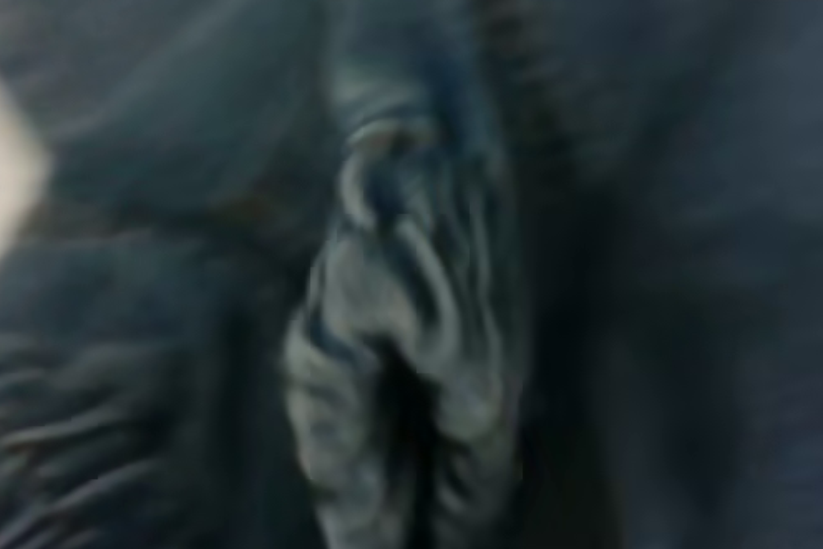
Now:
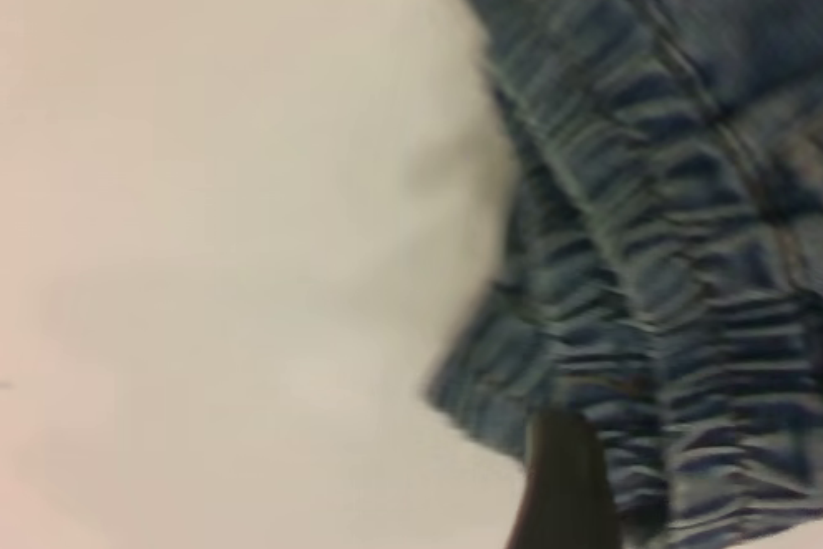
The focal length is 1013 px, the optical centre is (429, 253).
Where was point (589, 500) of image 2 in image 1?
on the gripper
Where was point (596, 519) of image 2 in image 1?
on the gripper
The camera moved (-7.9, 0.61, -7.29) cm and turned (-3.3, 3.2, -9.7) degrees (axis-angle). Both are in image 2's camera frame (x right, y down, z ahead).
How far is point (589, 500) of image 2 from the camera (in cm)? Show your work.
Same point in image 1: it moves with the camera, so can't triangulate
Depth ≈ 10.3 cm
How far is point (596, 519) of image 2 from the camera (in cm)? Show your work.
Same point in image 1: it moves with the camera, so can't triangulate
Depth ≈ 10.0 cm
